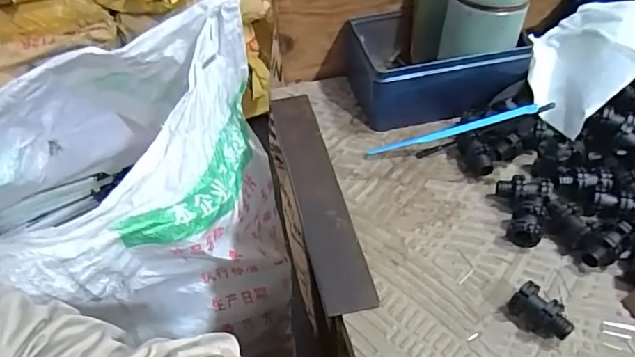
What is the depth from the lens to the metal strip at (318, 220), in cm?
41.5
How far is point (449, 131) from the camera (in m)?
0.422
